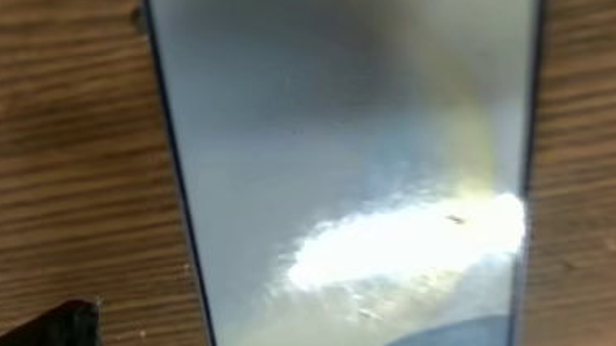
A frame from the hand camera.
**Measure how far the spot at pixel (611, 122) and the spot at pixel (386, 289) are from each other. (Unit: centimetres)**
Best guess: 6.6 cm.

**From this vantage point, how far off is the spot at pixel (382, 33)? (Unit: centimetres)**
Somewhere near 10.8 cm.

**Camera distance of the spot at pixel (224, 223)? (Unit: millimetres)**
The depth is 129 mm.

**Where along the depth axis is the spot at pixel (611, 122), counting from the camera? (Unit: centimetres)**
About 11.2 cm from the camera.

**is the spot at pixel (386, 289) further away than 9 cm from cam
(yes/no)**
Yes

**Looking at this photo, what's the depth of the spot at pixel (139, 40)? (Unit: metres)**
The depth is 0.111 m.

